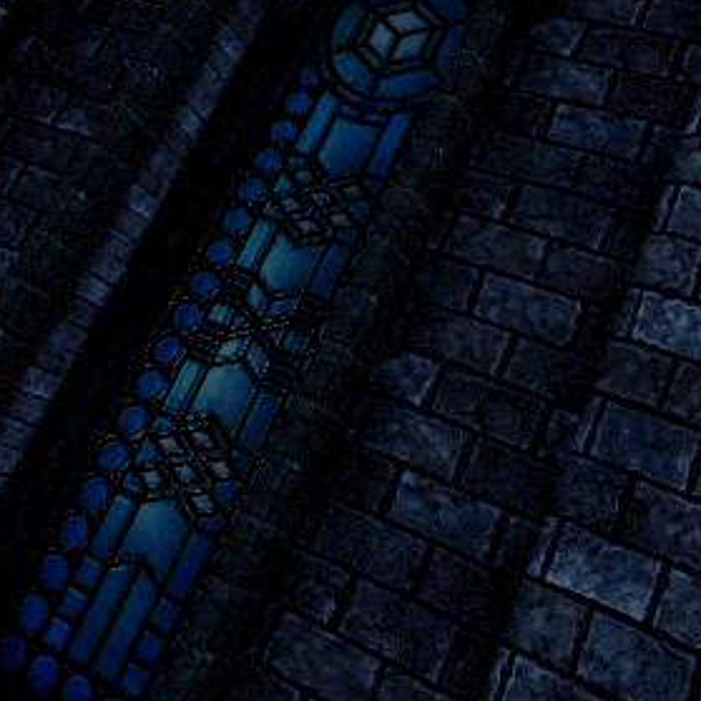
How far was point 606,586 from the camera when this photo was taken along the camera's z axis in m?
2.24

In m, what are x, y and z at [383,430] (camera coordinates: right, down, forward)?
(0.12, 0.26, 2.80)

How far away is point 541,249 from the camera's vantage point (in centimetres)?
285

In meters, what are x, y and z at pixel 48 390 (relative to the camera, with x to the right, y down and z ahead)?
(-1.19, 0.14, 3.25)

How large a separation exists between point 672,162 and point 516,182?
0.56 m

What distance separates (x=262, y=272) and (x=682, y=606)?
2159 millimetres

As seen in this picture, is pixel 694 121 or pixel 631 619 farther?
pixel 694 121

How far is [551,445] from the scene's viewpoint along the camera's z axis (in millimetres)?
2656

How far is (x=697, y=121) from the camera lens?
256 cm

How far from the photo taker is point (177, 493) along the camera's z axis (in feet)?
11.1

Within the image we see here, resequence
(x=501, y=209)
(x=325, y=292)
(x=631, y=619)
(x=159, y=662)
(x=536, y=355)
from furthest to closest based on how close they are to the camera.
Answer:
(x=325, y=292) → (x=159, y=662) → (x=501, y=209) → (x=536, y=355) → (x=631, y=619)

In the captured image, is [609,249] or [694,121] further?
[609,249]

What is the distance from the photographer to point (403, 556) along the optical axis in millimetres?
2672

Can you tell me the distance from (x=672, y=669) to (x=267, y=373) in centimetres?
190

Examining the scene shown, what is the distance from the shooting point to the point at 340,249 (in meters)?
3.54

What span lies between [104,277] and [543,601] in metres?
2.09

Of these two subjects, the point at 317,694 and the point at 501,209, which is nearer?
the point at 317,694

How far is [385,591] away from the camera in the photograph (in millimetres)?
2655

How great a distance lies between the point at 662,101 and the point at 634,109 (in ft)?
0.34

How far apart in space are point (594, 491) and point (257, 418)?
1538 mm

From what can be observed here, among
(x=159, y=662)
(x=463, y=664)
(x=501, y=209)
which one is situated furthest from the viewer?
(x=159, y=662)

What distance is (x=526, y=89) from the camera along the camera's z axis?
9.99ft

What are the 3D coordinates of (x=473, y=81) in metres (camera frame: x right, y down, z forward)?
(0.45, -0.99, 2.85)
